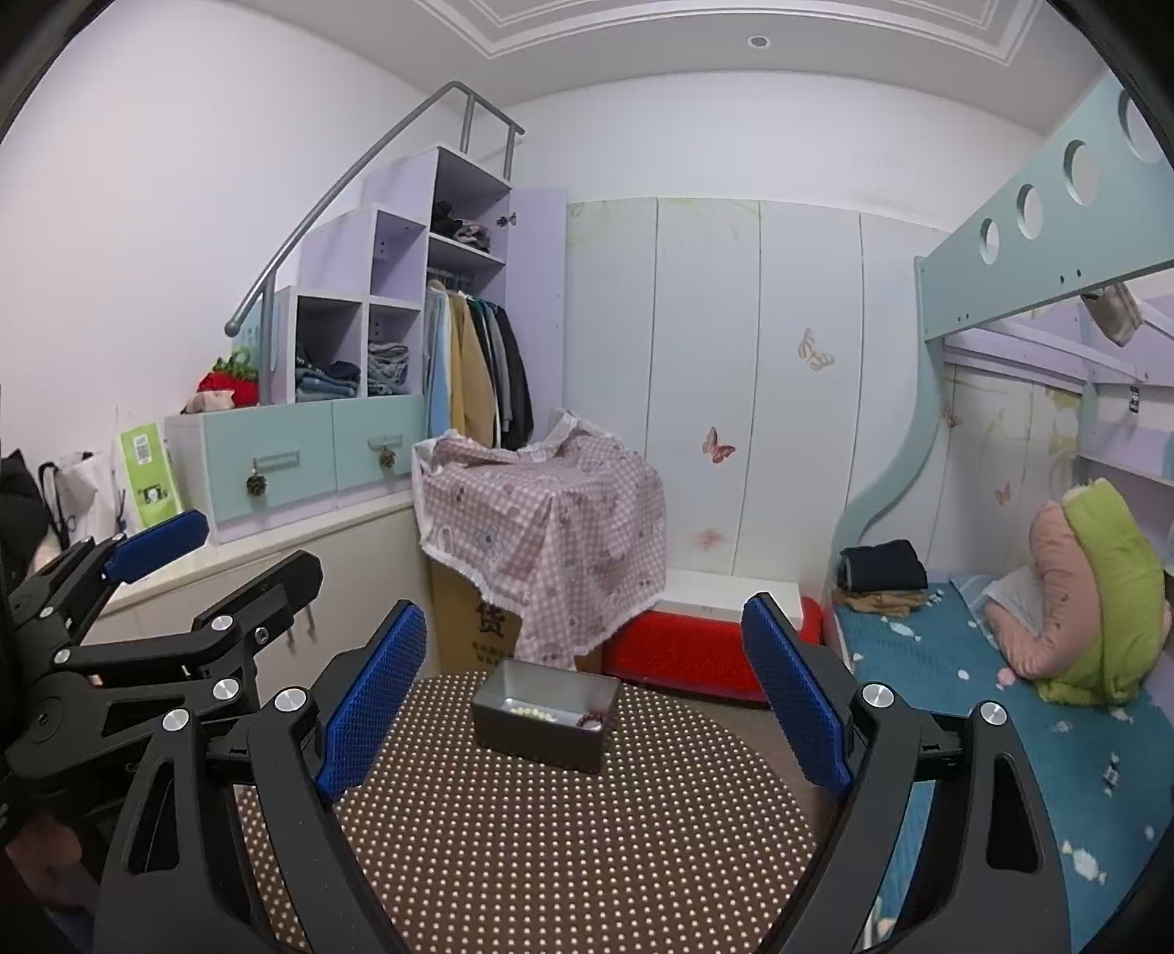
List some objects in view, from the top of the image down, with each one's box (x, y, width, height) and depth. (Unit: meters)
folded black clothing: [431, 200, 33, 38]; 1.417 m
hanging clothes: [424, 283, 27, 154]; 1.370 m
hanging clothes: [448, 293, 48, 154]; 1.495 m
hanging clothes: [492, 305, 42, 145]; 1.726 m
red plush toy: [197, 348, 63, 60]; 0.907 m
folded jeans: [296, 373, 61, 24]; 0.987 m
pink checkered cloth: [412, 412, 255, 257]; 1.127 m
folded black clothing: [836, 539, 92, 55]; 1.245 m
cardboard box: [431, 561, 171, 113]; 1.319 m
red cushion: [602, 597, 220, 105]; 1.493 m
dark gray box: [471, 658, 150, 116]; 0.505 m

